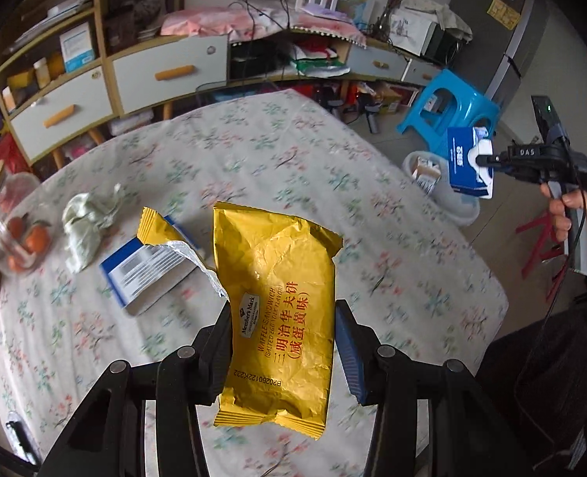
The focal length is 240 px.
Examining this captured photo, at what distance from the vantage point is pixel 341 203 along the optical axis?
0.960 feet

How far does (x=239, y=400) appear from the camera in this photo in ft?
0.24

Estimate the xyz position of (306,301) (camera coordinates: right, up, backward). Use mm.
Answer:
(5, -24, -90)

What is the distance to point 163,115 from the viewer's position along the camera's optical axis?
2.246 feet

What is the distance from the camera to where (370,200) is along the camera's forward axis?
0.30 metres

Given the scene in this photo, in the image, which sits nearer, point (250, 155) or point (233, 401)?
point (233, 401)

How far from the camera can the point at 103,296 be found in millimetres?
177

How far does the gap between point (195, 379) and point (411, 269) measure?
0.26 meters

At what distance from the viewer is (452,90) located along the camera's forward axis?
0.74 meters

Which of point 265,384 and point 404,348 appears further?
point 404,348

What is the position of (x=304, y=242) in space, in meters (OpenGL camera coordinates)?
(0.005, -0.002, -0.097)

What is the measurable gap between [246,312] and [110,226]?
0.24 metres

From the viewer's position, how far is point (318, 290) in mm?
92

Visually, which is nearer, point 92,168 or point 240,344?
point 240,344

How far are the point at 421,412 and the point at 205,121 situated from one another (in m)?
0.49

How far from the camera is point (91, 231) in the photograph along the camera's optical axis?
7.40 inches

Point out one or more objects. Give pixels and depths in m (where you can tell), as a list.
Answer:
- yellow snack wrapper (276, 294): 0.090 m
- bin (447, 188)
- floral table (255, 149): 0.323 m
- crumpled tissue (88, 224): 0.186 m
- blue plastic stool (447, 111): 1.008 m

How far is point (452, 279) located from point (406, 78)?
1381mm
